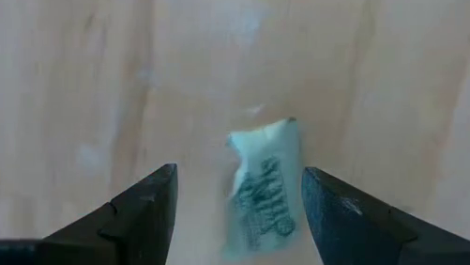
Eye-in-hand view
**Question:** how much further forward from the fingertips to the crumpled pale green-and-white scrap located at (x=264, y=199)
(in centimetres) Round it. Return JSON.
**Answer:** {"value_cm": 1}

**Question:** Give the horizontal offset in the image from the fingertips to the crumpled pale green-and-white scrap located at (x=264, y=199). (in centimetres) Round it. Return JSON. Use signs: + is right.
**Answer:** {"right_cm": 1}

